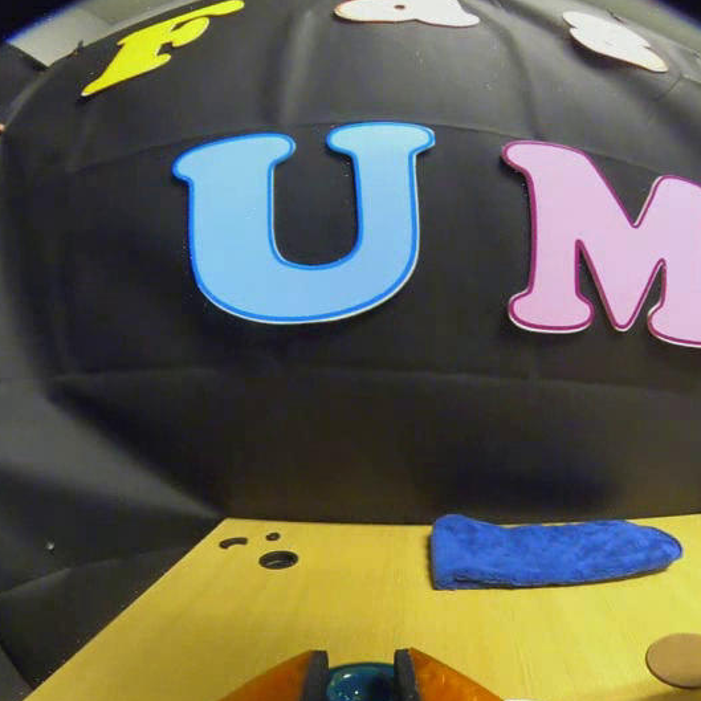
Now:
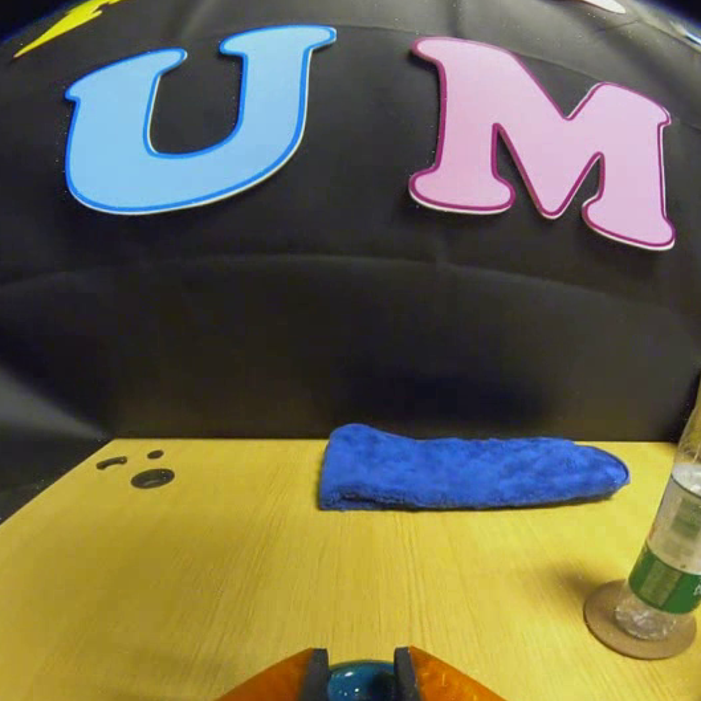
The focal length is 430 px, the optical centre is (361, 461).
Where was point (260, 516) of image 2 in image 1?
[381, 595]
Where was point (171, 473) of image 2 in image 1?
[294, 555]
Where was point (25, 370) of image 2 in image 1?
[145, 451]
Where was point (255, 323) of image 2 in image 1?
[373, 427]
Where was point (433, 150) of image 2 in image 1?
[528, 270]
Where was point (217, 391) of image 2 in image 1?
[335, 482]
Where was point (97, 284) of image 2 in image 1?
[225, 381]
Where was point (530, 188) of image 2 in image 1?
[606, 303]
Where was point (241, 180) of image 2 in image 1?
[368, 299]
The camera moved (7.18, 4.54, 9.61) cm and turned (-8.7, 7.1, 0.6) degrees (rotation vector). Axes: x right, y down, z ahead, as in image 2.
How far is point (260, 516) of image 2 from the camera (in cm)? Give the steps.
In image 1: (381, 595)
Lens distortion: too large to triangulate
Estimated depth: about 43.4 cm
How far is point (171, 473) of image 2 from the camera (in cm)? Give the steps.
In image 1: (294, 555)
Lens distortion: too large to triangulate
Estimated depth: about 53.2 cm
